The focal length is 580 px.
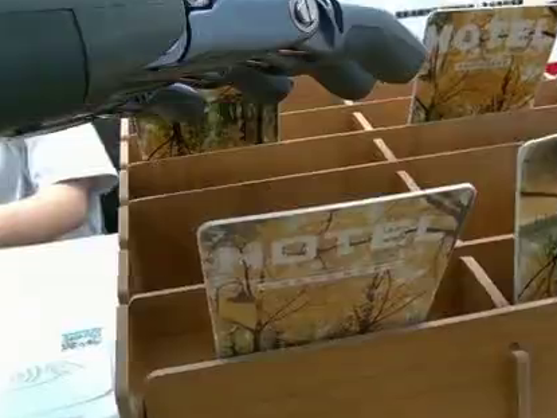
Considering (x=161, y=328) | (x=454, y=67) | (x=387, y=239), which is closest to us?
(x=387, y=239)

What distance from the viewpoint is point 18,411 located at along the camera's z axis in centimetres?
20.4

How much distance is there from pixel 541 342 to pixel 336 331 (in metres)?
0.053

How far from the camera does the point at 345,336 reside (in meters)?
0.143

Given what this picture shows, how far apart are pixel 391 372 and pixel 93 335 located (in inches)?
6.83

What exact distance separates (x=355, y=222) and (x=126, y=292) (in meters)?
0.077

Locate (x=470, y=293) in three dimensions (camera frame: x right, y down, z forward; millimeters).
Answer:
(54, 24, 162)

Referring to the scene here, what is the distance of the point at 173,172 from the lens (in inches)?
8.43

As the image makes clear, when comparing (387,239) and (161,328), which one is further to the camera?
(161,328)

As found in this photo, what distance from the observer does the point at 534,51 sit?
220mm

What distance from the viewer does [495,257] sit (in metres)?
0.167

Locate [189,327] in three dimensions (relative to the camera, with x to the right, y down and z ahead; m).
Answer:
(-0.025, 0.033, 0.159)

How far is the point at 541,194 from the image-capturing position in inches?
5.87

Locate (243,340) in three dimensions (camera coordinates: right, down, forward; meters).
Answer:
(-0.008, 0.031, 0.135)

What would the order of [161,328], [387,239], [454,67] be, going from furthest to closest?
[454,67] > [161,328] > [387,239]

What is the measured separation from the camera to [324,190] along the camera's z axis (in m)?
0.203

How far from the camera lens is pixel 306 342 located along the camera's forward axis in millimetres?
141

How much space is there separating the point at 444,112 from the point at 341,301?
0.422 feet

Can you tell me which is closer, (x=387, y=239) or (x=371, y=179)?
(x=387, y=239)

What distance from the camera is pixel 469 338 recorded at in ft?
0.465

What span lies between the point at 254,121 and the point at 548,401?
0.134 meters

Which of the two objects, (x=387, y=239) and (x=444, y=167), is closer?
(x=387, y=239)

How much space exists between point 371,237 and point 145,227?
0.338ft
